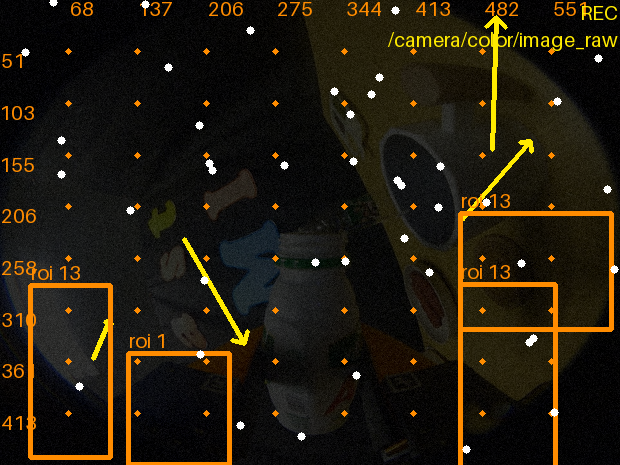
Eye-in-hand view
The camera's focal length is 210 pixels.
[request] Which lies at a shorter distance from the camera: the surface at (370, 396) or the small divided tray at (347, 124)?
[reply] The surface at (370, 396).
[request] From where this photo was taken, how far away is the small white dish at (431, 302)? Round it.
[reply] 14 inches.
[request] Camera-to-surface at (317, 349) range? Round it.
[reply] 3 inches.
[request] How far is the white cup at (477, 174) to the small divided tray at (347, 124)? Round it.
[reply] 18 inches.
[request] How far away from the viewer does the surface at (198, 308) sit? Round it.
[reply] 32 inches.
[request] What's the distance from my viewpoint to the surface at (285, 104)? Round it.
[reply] 29 inches.
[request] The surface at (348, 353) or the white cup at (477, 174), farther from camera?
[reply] The surface at (348, 353).
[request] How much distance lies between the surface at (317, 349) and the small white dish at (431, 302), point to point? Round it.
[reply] 15 inches.
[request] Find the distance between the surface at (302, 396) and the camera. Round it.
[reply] 3 inches.
